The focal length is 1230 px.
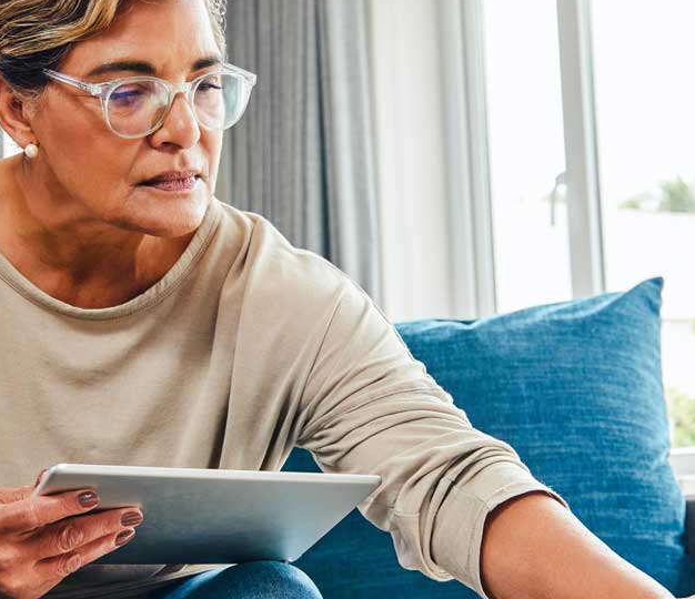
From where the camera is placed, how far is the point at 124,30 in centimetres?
111

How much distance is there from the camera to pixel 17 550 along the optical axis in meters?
0.88

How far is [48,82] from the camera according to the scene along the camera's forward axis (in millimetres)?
1143

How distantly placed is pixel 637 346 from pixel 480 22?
5.13ft

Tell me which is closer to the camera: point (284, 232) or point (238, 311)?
point (238, 311)

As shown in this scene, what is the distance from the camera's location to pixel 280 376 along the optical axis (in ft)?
3.79

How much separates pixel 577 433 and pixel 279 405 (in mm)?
606

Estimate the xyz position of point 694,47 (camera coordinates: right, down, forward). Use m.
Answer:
(0.68, -0.49, 2.44)

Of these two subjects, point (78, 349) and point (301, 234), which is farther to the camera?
point (301, 234)

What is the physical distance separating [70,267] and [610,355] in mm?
810

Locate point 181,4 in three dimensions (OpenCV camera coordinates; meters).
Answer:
(-0.15, -0.27, 1.13)

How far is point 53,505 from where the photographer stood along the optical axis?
81cm

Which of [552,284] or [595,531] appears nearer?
[595,531]

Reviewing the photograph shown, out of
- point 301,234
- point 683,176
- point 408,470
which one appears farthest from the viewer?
point 301,234

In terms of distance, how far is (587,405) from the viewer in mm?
1647

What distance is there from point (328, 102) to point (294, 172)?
19cm

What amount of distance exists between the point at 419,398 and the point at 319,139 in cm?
201

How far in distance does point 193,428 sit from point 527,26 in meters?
2.03

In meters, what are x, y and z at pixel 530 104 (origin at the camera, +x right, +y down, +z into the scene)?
(0.43, -0.46, 2.94)

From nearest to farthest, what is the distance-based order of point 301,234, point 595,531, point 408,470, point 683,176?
point 408,470
point 595,531
point 683,176
point 301,234

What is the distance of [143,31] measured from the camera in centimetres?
111

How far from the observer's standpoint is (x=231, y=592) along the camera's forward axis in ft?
3.23

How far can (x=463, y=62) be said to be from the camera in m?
3.12
